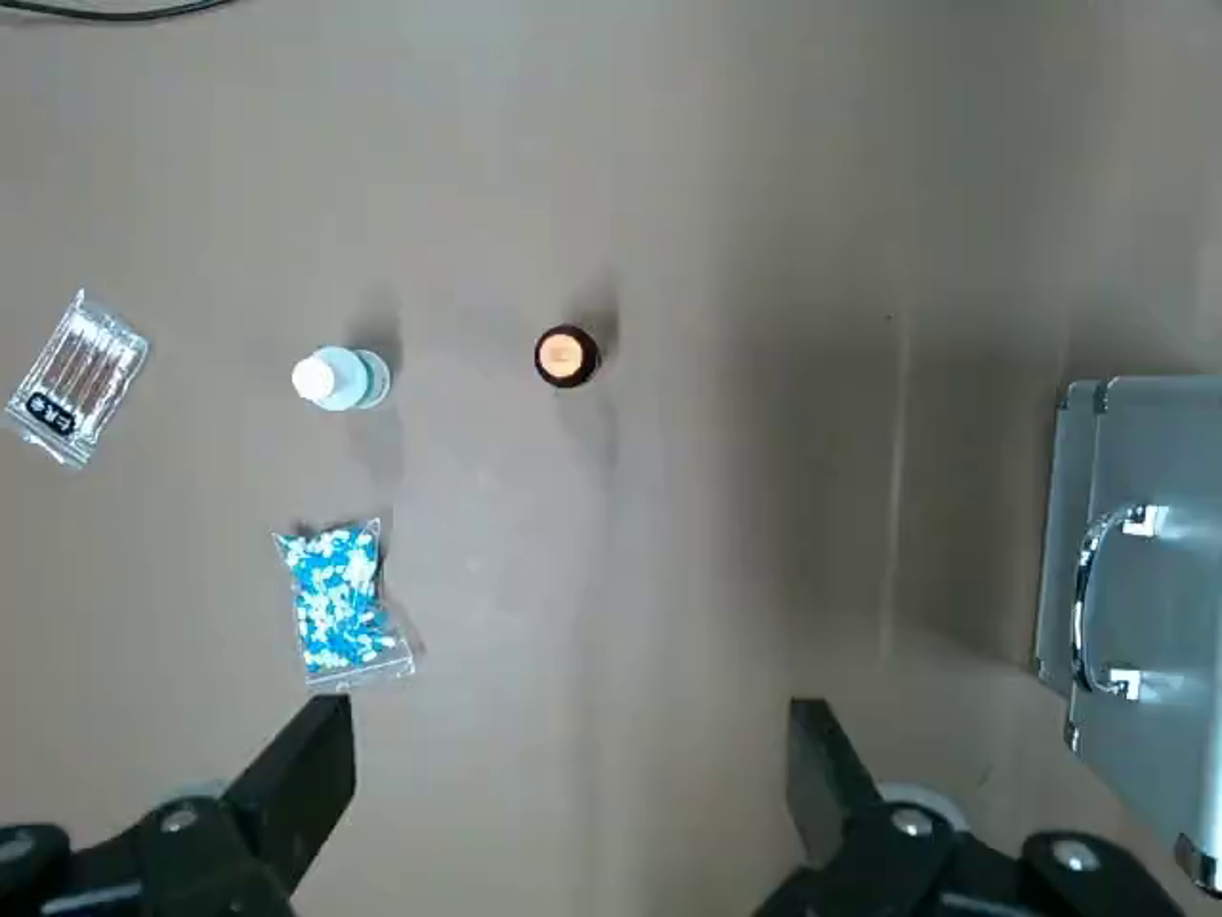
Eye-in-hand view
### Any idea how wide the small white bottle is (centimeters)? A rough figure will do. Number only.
4

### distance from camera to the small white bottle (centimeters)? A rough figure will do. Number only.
51

